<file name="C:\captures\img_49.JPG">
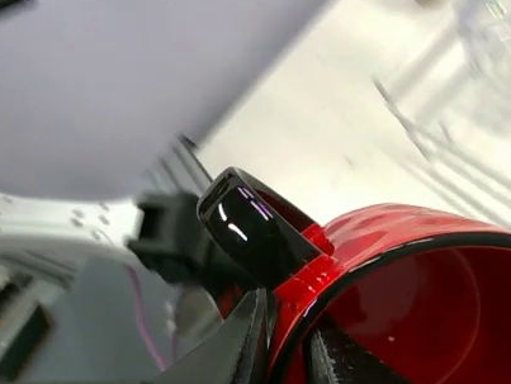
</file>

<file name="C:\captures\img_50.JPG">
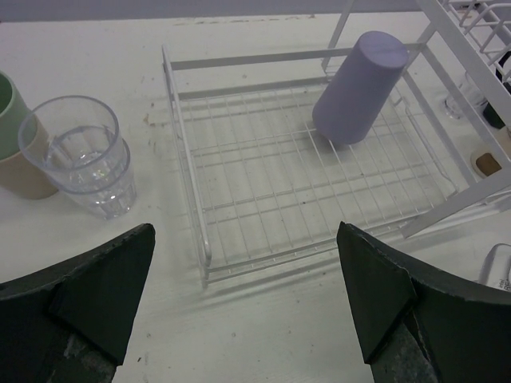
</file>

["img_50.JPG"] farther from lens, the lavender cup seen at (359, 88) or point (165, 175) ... Point (165, 175).
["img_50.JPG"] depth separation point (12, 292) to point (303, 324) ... 11.7 in.
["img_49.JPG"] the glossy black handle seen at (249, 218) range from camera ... 4.4 in.
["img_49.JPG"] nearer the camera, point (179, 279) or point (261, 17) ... Point (179, 279).
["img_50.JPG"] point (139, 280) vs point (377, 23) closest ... Point (139, 280).
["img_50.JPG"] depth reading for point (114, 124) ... 11.5 in.
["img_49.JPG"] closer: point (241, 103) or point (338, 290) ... Point (338, 290).
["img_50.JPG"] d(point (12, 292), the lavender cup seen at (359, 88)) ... 14.5 in.
